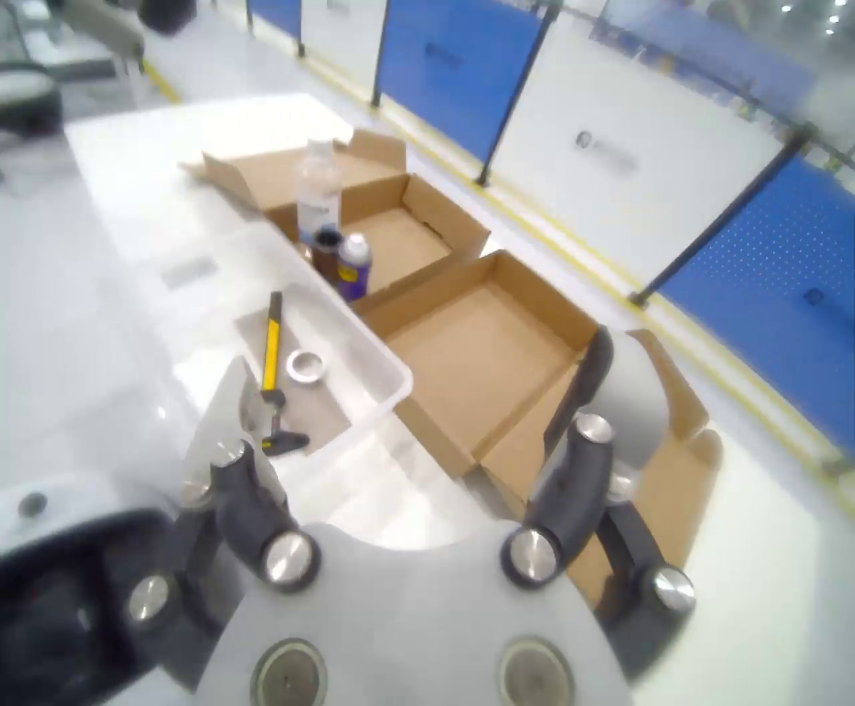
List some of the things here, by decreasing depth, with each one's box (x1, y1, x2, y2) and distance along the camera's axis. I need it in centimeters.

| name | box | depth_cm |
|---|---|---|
| open cardboard box | [186, 129, 489, 293] | 63.3 |
| open cardboard box | [355, 252, 721, 605] | 49.5 |
| translucent plastic bin | [132, 222, 413, 465] | 44.0 |
| clear plastic bottle | [297, 140, 342, 258] | 42.5 |
| white tape roll | [286, 349, 327, 384] | 41.1 |
| purple bottle | [338, 233, 373, 302] | 40.8 |

